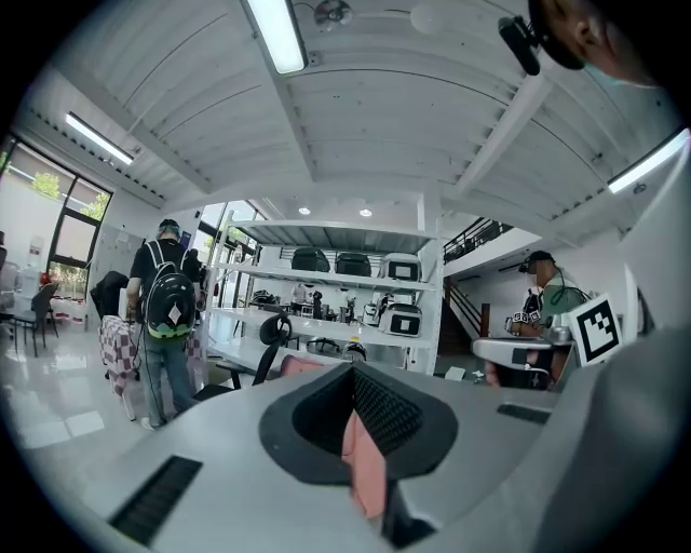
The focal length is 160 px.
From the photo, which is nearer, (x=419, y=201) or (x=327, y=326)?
(x=327, y=326)

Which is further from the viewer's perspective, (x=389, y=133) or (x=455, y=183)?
(x=455, y=183)

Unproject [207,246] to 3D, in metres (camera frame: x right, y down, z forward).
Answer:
(-4.617, -1.045, 4.343)

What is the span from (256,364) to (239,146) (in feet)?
8.065

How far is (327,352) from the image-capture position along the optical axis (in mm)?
2838

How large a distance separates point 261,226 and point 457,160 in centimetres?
216.5

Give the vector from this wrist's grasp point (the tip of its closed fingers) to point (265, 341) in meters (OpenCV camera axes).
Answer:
(-0.427, 0.265, 0.629)

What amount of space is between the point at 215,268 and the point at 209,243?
4.684 meters

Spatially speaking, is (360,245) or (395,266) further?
(360,245)

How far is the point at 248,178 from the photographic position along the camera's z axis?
209.8 centimetres

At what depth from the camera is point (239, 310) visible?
1406 millimetres

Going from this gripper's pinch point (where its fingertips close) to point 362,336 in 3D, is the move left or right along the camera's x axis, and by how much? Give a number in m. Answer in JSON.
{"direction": "right", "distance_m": 0.088}

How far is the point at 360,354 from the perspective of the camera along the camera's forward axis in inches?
70.29

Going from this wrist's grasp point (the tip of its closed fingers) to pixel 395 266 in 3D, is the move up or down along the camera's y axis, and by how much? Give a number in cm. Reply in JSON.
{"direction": "up", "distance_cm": 15.0}

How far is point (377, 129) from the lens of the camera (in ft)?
4.072

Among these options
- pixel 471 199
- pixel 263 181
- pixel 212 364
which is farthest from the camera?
pixel 263 181

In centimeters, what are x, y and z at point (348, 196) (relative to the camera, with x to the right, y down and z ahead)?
(-0.5, -109.5, 202.8)

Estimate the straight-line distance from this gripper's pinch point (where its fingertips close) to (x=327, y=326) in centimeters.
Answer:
127.0

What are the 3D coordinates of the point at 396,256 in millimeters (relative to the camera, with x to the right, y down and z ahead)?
(382, -175, 1257)

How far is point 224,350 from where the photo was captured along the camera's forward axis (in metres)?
1.217

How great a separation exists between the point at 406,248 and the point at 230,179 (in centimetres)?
288.2

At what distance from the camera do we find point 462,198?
1.695 meters

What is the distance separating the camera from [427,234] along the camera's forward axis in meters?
1.180

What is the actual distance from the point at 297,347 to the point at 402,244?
1.959 m

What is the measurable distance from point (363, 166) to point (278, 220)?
4.172ft

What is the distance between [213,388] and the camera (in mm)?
876

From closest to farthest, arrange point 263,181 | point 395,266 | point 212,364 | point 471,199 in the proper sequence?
point 395,266 < point 212,364 < point 471,199 < point 263,181
